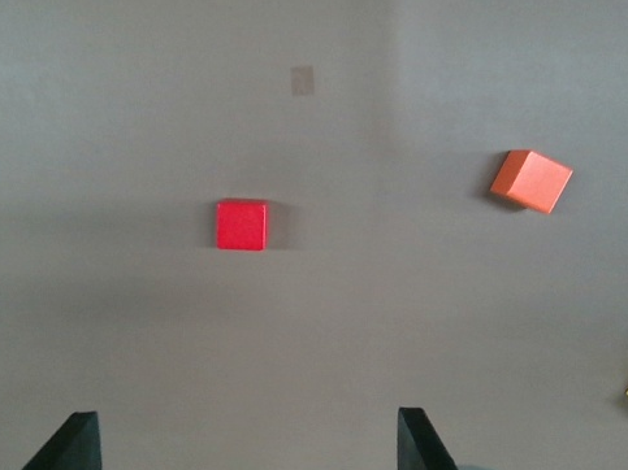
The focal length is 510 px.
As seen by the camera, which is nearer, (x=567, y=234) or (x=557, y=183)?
(x=557, y=183)

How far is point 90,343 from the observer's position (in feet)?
1.884

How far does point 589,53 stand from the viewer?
533 millimetres

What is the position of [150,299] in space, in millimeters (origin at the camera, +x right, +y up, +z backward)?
(-188, -74, -567)

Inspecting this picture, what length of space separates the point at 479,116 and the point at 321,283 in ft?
0.810

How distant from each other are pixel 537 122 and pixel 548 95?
0.097 feet

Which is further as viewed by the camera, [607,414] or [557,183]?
[607,414]

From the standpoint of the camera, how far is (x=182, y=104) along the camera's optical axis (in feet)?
1.734

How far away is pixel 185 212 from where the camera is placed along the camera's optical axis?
0.550 metres

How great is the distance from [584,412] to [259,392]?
0.382m

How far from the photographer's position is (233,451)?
60.4 centimetres

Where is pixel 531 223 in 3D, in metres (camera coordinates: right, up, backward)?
(0.237, 0.012, -0.565)

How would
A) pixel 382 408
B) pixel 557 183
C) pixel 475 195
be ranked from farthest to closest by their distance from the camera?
pixel 382 408 → pixel 475 195 → pixel 557 183

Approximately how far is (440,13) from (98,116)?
14.78 inches

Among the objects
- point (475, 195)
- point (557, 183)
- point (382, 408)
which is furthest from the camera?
point (382, 408)

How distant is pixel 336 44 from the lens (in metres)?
0.523

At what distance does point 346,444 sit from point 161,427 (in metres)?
0.222

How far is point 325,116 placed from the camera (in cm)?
53.6

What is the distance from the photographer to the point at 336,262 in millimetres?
566

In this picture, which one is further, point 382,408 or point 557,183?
point 382,408

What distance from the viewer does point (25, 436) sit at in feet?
1.946

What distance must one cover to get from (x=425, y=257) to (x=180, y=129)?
0.996ft

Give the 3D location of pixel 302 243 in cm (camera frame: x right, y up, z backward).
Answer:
(-1.4, -0.9, -56.1)
